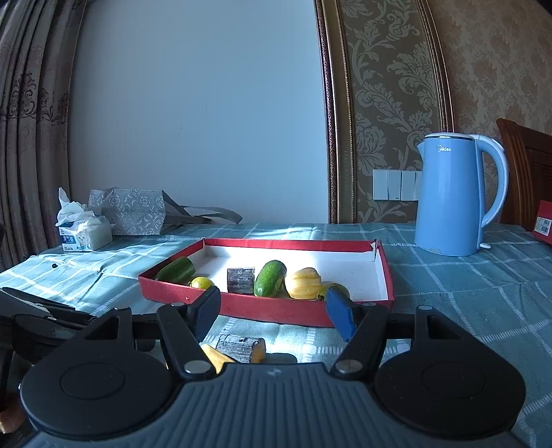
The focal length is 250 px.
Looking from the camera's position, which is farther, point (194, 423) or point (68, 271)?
point (68, 271)

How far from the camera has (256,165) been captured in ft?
2.645

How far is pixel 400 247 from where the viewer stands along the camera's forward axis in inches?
18.57

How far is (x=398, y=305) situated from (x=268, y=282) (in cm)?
16.1

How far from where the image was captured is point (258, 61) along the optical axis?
2.383 ft

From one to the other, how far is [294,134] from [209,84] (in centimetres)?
36.2

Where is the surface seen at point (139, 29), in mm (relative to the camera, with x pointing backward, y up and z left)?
(-773, 889, 595)

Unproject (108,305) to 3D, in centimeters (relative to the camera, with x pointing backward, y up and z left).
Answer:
(-28.6, -10.2, 22.3)

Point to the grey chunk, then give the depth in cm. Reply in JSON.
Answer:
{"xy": [241, 346], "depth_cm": 18.6}

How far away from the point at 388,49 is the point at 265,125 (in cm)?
47.7

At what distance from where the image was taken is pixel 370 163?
68.9 centimetres

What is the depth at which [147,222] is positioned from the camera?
24.19 inches

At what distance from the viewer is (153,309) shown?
0.290 meters

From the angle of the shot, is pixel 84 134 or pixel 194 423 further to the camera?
pixel 84 134

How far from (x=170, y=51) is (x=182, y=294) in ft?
3.176

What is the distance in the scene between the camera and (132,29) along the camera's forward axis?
2.549ft

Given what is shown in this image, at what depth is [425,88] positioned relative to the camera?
0.600 metres

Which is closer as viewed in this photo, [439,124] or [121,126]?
[439,124]

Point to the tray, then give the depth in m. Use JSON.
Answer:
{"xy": [276, 312], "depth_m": 0.257}
